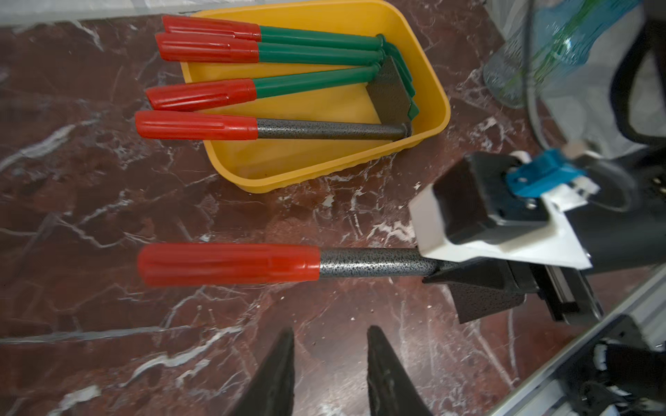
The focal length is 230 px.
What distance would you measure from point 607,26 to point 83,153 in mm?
782

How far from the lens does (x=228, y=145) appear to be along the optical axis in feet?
1.102

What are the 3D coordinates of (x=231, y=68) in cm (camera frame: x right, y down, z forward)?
(-15.3, -19.9, 35.8)

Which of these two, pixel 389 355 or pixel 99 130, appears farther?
pixel 99 130

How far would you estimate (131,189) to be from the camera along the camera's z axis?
0.301 metres

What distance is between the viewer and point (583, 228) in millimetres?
126

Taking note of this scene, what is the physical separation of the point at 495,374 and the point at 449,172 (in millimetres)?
384

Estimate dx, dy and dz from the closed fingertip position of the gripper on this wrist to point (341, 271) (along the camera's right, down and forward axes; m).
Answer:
(0.007, -0.005, 0.079)

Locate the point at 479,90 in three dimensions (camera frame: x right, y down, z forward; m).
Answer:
(0.317, -0.233, 0.498)

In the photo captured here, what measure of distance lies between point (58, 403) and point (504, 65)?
80.7 cm

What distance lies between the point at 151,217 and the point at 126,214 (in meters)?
0.027

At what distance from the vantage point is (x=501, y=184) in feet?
0.296

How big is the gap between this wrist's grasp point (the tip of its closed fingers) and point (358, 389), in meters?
0.261

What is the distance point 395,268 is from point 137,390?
0.299 metres

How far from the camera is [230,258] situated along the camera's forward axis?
151 mm

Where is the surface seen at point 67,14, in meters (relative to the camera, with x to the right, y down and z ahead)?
(-0.401, -0.273, 0.353)

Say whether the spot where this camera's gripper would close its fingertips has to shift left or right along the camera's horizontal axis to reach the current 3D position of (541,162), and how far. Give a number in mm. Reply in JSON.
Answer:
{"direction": "right", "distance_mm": 73}

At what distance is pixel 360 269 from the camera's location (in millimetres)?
177

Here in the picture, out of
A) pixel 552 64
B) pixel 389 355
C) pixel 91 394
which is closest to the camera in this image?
pixel 389 355

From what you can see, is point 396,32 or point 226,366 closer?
point 226,366

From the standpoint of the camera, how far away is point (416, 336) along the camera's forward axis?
12.91 inches

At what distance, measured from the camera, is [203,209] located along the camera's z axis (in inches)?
12.31

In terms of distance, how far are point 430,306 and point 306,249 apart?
26.2cm

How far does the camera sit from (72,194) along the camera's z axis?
285 mm

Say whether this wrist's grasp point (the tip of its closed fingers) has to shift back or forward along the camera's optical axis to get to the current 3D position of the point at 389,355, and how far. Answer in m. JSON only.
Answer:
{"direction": "back", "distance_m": 0.019}

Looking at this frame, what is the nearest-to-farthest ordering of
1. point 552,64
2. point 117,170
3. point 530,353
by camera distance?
1. point 117,170
2. point 530,353
3. point 552,64

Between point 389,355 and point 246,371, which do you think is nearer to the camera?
point 389,355
